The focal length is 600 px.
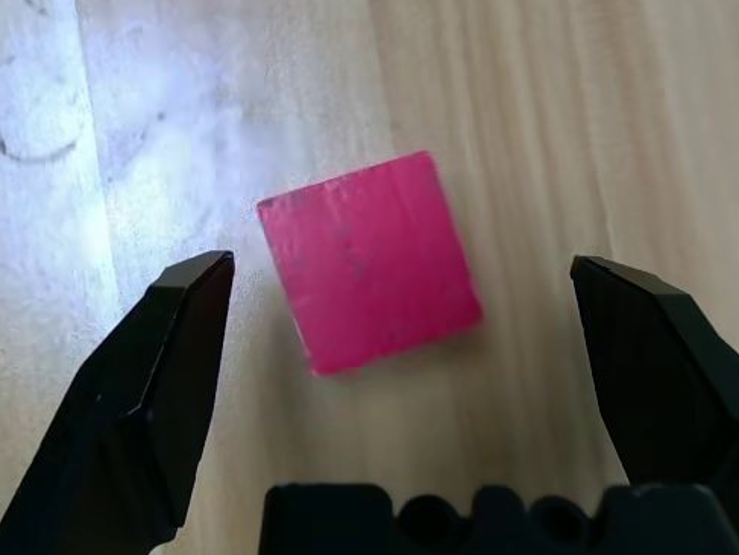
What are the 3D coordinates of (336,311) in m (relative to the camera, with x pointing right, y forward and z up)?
(-0.007, 0.130, -0.007)

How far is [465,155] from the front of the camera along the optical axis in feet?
0.535

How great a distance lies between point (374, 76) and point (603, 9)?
0.069m

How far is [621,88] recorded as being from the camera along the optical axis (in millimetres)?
167

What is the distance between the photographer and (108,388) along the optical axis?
78 millimetres

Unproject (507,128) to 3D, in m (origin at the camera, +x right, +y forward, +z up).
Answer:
(0.038, 0.164, 0.041)

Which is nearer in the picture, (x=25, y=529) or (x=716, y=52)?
(x=25, y=529)

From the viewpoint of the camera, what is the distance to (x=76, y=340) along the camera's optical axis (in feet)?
0.502

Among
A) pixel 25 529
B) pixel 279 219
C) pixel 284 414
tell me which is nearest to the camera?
pixel 25 529

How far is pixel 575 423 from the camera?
0.163 meters

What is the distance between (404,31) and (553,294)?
8.4 centimetres

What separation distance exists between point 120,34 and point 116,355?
0.113 m

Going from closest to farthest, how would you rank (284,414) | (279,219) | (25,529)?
(25,529) → (279,219) → (284,414)

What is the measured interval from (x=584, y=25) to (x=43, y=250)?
162 mm

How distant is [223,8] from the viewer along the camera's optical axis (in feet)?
0.529

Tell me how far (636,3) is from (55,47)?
164 mm

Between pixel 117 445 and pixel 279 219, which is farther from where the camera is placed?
pixel 279 219

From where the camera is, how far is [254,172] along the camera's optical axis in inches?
6.29

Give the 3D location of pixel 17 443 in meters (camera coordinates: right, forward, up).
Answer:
(-0.089, 0.151, -0.042)

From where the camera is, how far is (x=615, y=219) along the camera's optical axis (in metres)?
0.166

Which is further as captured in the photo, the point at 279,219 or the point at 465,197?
the point at 465,197

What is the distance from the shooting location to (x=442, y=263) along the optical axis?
0.433ft

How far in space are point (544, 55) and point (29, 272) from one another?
0.498 ft
